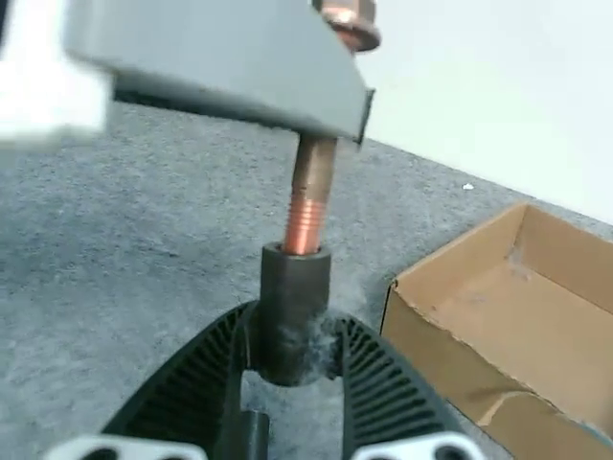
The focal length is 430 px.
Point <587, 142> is 0.066 metres above the floor.
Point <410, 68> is 0.092 metres above the floor.
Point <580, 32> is 0.154 metres above the floor.
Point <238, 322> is 0.127 metres above the floor.
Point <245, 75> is 0.193 metres above the floor.
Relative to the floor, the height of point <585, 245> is 0.042 metres.
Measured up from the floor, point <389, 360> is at 0.131 metres.
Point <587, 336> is 0.000 metres above the floor.
